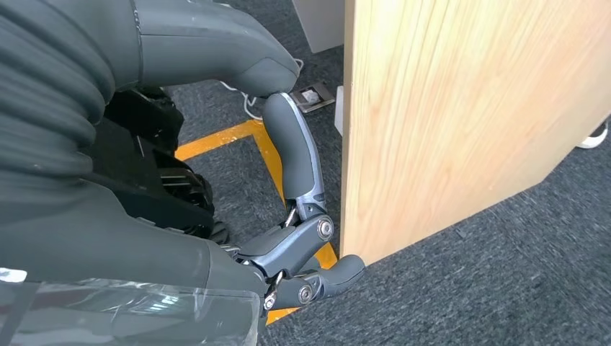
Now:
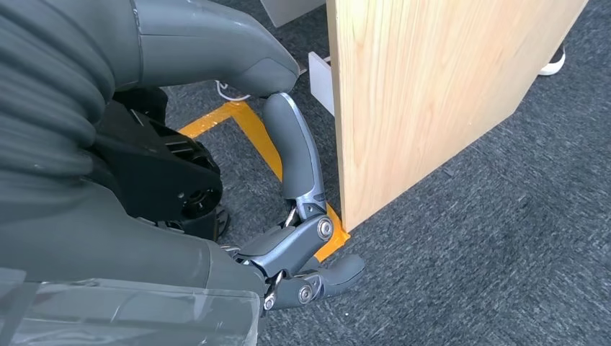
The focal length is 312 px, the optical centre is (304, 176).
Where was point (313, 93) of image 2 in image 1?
[336, 126]
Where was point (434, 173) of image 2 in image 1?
[445, 231]
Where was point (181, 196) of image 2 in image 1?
hidden
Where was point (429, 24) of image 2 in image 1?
[455, 96]
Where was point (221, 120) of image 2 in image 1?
[241, 136]
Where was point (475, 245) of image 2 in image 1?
[476, 318]
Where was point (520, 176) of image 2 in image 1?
[537, 252]
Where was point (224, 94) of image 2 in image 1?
[249, 111]
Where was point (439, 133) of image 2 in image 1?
[454, 195]
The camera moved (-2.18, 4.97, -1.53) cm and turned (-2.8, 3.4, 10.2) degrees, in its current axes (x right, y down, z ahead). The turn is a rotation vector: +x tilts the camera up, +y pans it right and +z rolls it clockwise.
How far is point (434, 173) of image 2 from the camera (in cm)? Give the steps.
In image 1: (445, 231)
Lens distortion: small
Without the rotation = (445, 231) rotated by (2.8, -3.4, -10.2) degrees = (429, 191)
Parallax in y = 191 - 173 = 18 px
Pixels from centre = 191 - 176 = 15 px
Depth = (focal length * move down - pixels from centre * move ahead) / parallax = (312 * 4.97 - 15 * (-1.53)) / 18 = (1550.64 - (-22.95)) / 18 = 1573.59 / 18 = 87.4 cm
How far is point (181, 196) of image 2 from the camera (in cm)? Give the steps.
In image 1: hidden, so can't triangulate
Depth: about 35.1 cm
